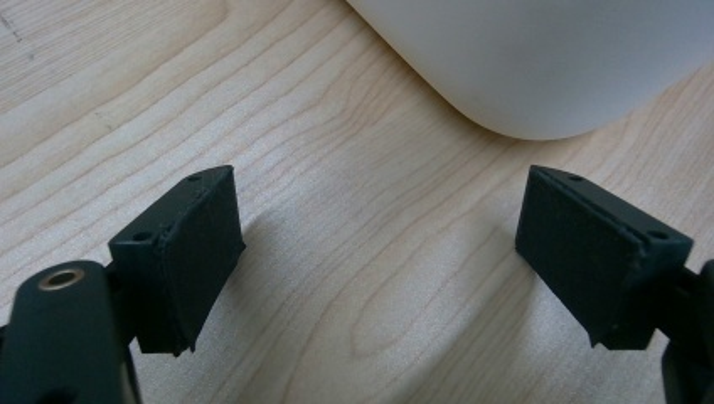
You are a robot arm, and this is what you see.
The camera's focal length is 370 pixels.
camera range to the wooden table at pixel (x=320, y=209) (centimeters):
12.4
measured depth of point (x=344, y=133) (centimeters):
13.4
point (x=255, y=307) distance from lens (centimeters):
11.1
point (x=411, y=231) distance to camera (centimeters):
12.2
